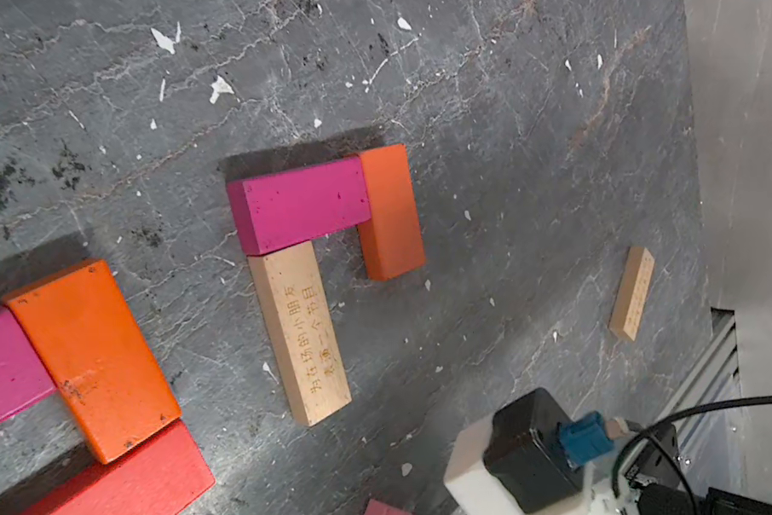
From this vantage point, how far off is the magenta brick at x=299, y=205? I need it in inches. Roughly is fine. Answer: 9 inches.
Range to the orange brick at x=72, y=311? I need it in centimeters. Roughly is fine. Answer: Estimated at 18 centimeters.
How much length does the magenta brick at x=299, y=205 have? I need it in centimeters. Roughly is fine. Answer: Around 6 centimeters long.
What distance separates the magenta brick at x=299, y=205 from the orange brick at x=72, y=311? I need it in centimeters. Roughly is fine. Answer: It's about 9 centimeters.
